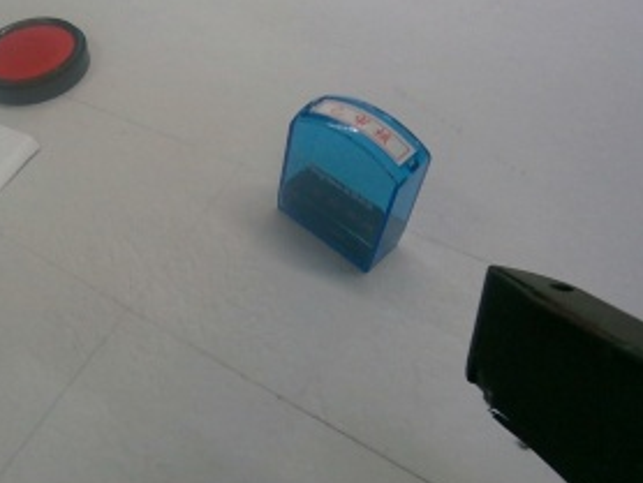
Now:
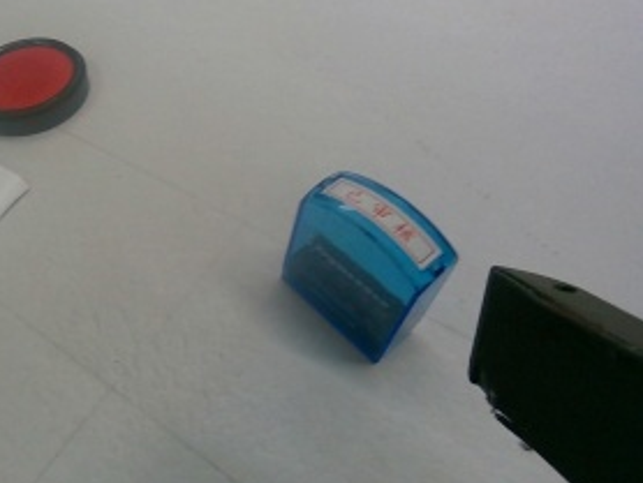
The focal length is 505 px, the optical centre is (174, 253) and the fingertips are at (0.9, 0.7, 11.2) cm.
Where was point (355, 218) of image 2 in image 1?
[339, 127]
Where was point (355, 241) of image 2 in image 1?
[340, 150]
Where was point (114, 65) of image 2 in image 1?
[112, 39]
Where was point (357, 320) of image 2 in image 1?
[346, 232]
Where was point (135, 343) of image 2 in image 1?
[147, 270]
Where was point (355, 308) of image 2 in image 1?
[344, 220]
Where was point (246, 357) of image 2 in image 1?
[249, 275]
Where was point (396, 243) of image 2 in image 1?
[376, 144]
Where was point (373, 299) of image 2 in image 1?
[360, 208]
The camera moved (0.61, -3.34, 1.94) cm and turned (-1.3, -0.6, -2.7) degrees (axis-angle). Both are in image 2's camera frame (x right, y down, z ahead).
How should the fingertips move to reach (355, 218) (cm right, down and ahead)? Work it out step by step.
Match in image 1: (339, 127)
Lens distortion: small
With the camera's turn undone = (339, 127) rotated by (1.3, 0.6, 2.7) degrees = (352, 122)
Parallax in y = 122 - 218 = -96 px
Pixels from centre = 122 - 253 = -131 px
Depth = (focal length * move down - pixels from centre * move ahead) / parallax = (505 * (-3.34) - (-131) * 1.94) / (-96) = (-1686.7 - (-254.14)) / (-96) = -1432.56 / (-96) = 14.9 cm
Right of the camera = (x - centre x) * depth / focal length = (355 - 174) * 14.9 / 505 = 5.3 cm
Down from the camera = (y - centre y) * depth / focal length = (218 - 253) * 14.9 / 505 = -1.0 cm
Offset = (right, down, depth) - fingertips = (5.3, -1.0, 14.9) - (0.9, 0.7, 11.2) = (4.4, -1.7, 3.7) cm
Would closing now pinch that exact spot? no
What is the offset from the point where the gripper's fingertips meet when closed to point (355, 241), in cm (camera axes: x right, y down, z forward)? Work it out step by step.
Match in image 1: (340, 150)
Lens distortion: small
With the camera's turn undone = (340, 150) rotated by (1.3, 0.6, 2.7) degrees = (352, 146)
Parallax in y = 146 - 241 = -95 px
Pixels from centre = 146 - 253 = -107 px
Depth = (focal length * move down - pixels from centre * move ahead) / parallax = (505 * (-3.34) - (-107) * 1.94) / (-95) = (-1686.7 - (-207.58)) / (-95) = -1479.12 / (-95) = 15.6 cm
Right of the camera = (x - centre x) * depth / focal length = (355 - 174) * 15.6 / 505 = 5.6 cm
Down from the camera = (y - centre y) * depth / focal length = (241 - 253) * 15.6 / 505 = -0.4 cm
Offset = (right, down, depth) - fingertips = (5.6, -0.4, 15.6) - (0.9, 0.7, 11.2) = (4.7, -1.1, 4.4) cm
Would closing now pinch that exact spot? no
